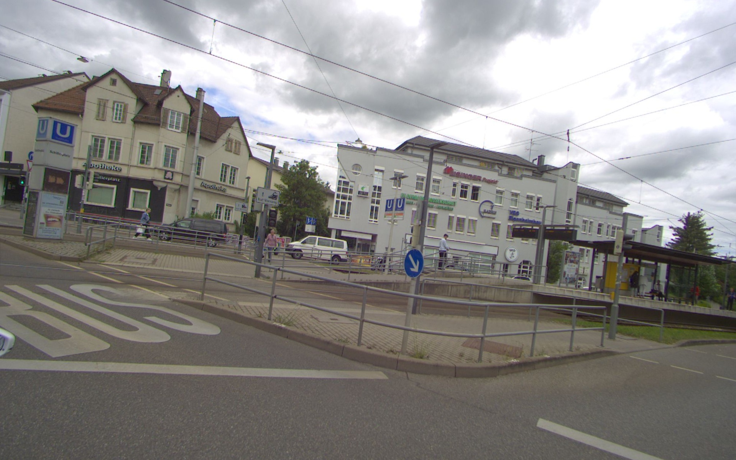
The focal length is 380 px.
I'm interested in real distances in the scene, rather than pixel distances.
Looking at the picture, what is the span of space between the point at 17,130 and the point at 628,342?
158 ft

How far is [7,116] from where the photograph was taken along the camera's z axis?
34.1 m

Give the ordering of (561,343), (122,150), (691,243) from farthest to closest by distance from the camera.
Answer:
1. (691,243)
2. (122,150)
3. (561,343)

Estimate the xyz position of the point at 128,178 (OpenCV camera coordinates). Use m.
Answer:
(-20.48, -5.10, 32.16)

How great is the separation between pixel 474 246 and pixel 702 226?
7039cm

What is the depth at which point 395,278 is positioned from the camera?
50.4 ft

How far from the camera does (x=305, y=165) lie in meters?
46.0

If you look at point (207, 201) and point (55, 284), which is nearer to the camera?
point (55, 284)

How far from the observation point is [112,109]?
3204cm

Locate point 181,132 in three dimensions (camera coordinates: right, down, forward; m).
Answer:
(-16.29, -9.03, 32.78)

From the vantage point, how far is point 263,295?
9.17 metres

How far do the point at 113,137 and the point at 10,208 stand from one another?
38.2 feet

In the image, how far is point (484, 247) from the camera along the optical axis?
38031mm

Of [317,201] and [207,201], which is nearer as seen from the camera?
[207,201]

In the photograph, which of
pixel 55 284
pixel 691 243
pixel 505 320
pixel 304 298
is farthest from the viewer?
pixel 691 243

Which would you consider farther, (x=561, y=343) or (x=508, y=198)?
(x=508, y=198)

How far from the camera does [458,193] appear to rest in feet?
123

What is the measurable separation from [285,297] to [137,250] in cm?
940

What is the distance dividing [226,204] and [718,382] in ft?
126

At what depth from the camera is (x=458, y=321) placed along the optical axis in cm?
933

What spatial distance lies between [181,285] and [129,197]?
92.9 ft

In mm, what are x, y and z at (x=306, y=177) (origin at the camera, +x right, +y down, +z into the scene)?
(-7650, -7333, 45695)

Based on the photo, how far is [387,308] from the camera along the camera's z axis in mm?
10057
